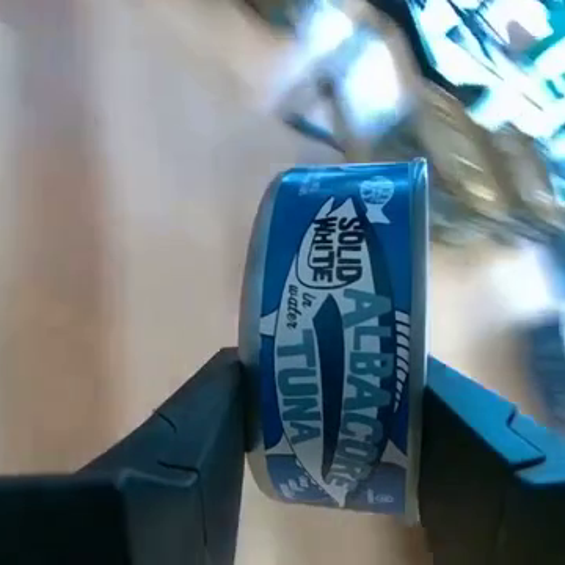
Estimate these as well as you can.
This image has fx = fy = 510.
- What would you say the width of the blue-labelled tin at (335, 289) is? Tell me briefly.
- Something like 1.3 inches.
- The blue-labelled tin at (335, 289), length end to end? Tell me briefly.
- Around 2.6 inches, longest side.
